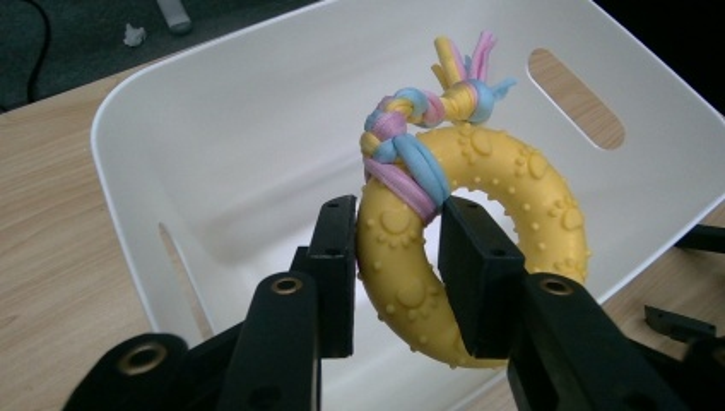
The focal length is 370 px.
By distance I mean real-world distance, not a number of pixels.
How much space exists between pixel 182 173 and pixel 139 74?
64mm

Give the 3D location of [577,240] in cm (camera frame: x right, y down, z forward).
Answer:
(5.6, 0.9, 9.7)

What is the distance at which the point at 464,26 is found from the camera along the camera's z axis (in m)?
0.258

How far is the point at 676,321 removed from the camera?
260mm

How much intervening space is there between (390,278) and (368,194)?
0.023 m

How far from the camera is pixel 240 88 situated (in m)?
0.202

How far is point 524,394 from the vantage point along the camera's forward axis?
70mm

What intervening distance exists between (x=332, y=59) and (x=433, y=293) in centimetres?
17.4

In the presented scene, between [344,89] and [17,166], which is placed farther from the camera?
[17,166]

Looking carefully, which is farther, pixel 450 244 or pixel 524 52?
pixel 524 52

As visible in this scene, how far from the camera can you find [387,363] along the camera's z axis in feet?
0.849

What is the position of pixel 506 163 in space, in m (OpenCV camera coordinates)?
(0.040, -0.012, 0.102)

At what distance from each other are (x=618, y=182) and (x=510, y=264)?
215 millimetres

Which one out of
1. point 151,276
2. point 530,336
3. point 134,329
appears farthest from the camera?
point 134,329

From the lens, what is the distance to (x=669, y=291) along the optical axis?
0.298 m

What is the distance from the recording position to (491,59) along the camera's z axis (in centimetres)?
27.8

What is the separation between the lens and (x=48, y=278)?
264 millimetres
